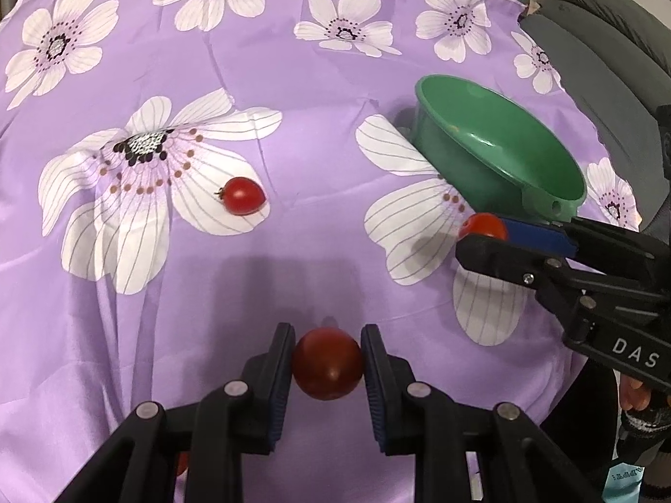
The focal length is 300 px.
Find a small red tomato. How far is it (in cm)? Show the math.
Position in the image: (242, 195)
Opposite edges: (227, 211), (256, 182)
Apparent span = √((256 − 227)² + (211 − 182)²) = 41 px
Real span ≈ 2.9 cm
Depth = focal length × real span ÷ apparent span = 300 × 2.9 ÷ 41 = 21.2 cm
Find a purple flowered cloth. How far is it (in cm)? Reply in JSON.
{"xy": [102, 283], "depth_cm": 14.5}
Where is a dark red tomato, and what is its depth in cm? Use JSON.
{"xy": [326, 357], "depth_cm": 10.2}
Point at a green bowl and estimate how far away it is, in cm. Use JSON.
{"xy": [509, 180], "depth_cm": 18.5}
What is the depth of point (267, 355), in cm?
9.6
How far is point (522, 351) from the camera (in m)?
0.17
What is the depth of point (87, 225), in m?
0.15
